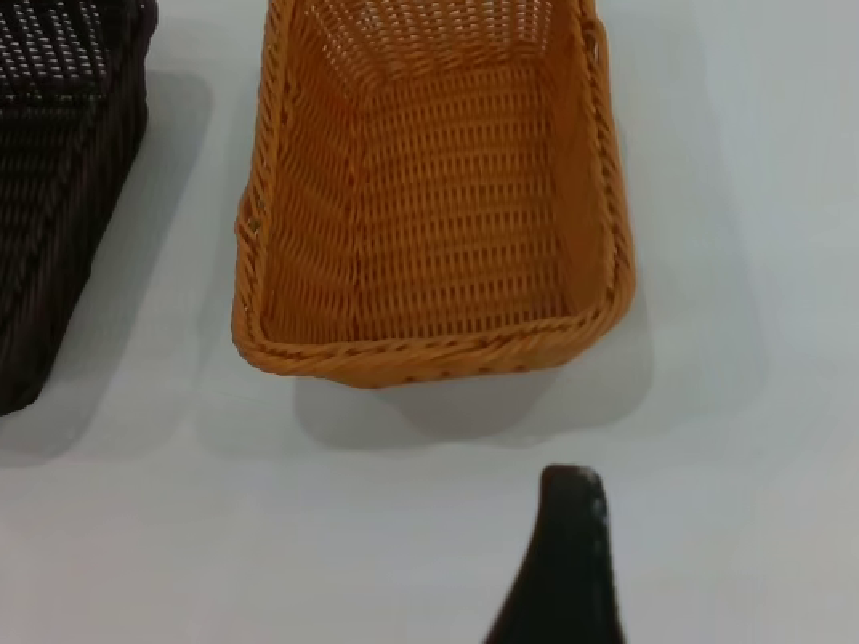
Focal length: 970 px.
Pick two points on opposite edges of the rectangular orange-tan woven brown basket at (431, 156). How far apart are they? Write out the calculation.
Actual size ~ 19.7 cm
Opposite edges: (254, 155), (618, 147)
Apparent size = sqrt((618 - 254)**2 + (155 - 147)**2) = 364 px
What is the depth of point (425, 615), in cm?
46.9
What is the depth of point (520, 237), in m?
0.57
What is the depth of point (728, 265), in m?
0.55
